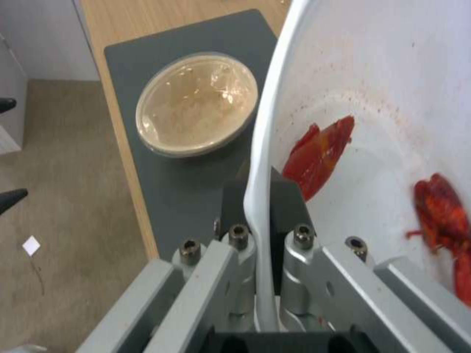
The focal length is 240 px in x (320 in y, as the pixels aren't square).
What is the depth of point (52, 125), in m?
1.284
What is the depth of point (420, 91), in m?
0.188
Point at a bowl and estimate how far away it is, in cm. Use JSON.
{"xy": [198, 102], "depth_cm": 44.9}
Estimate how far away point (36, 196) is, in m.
1.134
